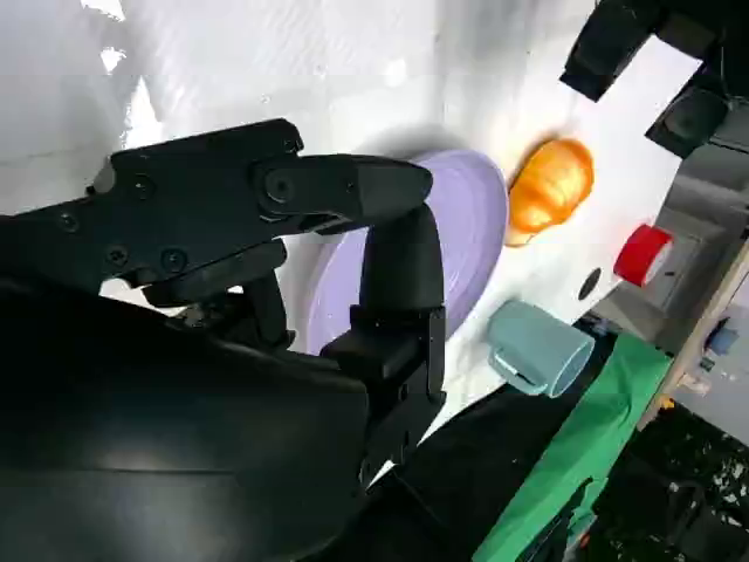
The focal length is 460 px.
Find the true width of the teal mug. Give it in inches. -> Looks like 4.2 inches.
